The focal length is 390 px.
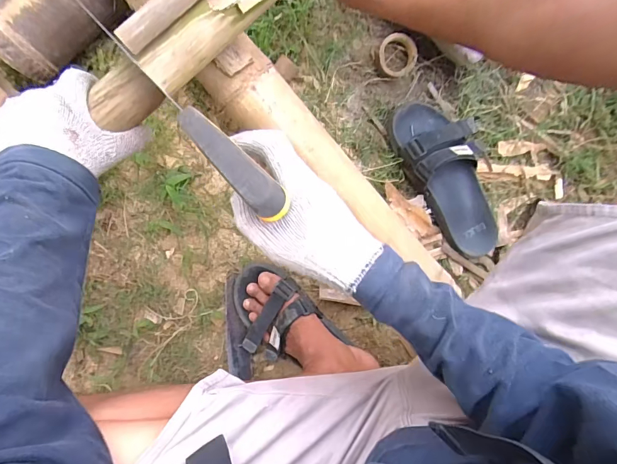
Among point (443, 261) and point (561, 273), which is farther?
point (443, 261)

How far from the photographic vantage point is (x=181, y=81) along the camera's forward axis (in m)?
0.445

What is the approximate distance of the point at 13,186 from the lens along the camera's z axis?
1.160 ft

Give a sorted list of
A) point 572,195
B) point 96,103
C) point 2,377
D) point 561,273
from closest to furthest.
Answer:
point 2,377, point 561,273, point 96,103, point 572,195

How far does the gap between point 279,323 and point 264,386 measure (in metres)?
0.194

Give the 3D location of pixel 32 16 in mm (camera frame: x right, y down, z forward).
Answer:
(-367, -287, 520)

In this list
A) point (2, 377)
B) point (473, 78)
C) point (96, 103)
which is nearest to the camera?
point (2, 377)

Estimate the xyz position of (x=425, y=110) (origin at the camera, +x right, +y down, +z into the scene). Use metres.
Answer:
(0.191, -0.197, 0.637)

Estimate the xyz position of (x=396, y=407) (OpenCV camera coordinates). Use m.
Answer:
(0.095, 0.188, 0.420)

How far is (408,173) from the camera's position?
64.5 centimetres

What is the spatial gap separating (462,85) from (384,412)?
52.1cm

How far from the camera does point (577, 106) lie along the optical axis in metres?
0.643

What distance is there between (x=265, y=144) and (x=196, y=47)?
18.3cm

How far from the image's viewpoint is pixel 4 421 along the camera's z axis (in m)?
0.259

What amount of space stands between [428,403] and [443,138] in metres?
0.393

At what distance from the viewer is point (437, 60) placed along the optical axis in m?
0.666

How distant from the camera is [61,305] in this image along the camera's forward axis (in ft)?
1.138

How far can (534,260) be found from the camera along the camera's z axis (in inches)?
15.80

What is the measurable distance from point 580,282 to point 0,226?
512 mm

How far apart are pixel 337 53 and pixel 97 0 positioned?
13.87 inches

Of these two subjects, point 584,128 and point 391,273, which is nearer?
point 391,273

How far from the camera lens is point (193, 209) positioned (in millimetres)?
631

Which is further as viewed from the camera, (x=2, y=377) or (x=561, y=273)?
(x=561, y=273)
